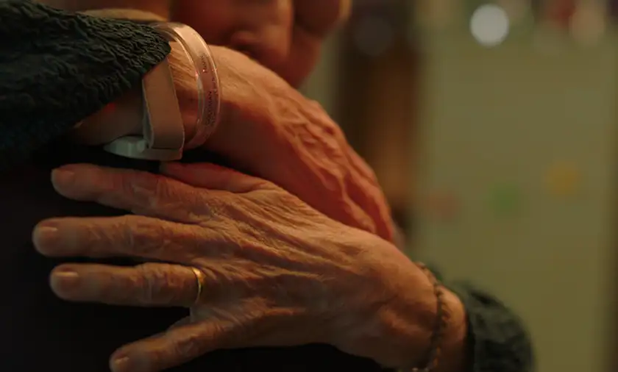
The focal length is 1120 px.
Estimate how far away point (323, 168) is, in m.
0.682
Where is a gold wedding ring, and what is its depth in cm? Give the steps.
Location: (199, 283)
Edge pixels: (198, 268), (199, 301)
Apparent span = √((199 − 198)² + (301 − 268)²) = 33 px
Actual span ≈ 1.7 cm
Depth = focal length × actual span ÷ apparent span = 1120 × 1.7 ÷ 33 = 57.7 cm
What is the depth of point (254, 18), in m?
0.690
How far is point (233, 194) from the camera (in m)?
0.609
